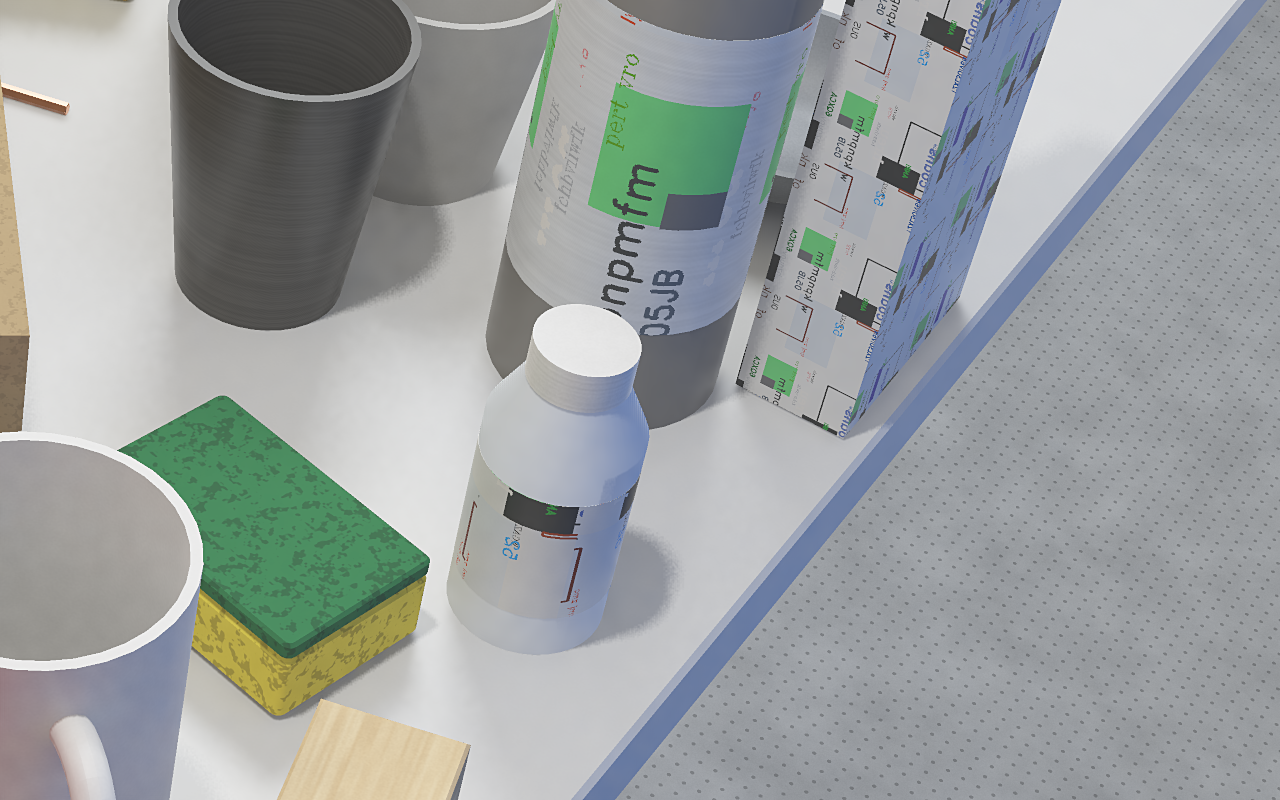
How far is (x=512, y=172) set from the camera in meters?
1.043

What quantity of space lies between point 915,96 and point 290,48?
7.95 inches

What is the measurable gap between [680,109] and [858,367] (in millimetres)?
123

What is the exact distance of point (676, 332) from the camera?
3.056ft

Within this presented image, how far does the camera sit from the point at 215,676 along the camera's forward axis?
2.772 ft

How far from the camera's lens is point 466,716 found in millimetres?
852

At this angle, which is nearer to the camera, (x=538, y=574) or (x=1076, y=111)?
(x=538, y=574)

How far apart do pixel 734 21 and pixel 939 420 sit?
4.480ft

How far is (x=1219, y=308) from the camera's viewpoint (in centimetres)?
236.8

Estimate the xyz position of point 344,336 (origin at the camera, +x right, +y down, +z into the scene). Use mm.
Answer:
(-93, -20, 963)

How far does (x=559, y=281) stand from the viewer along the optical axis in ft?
3.030

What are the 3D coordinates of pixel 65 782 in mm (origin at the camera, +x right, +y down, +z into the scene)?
(-135, 90, 717)

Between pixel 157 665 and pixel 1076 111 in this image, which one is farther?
pixel 1076 111

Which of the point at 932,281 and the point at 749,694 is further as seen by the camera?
the point at 749,694

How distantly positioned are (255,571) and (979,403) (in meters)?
1.433

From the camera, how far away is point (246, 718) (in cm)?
83.6

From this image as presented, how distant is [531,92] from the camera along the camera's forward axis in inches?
42.53
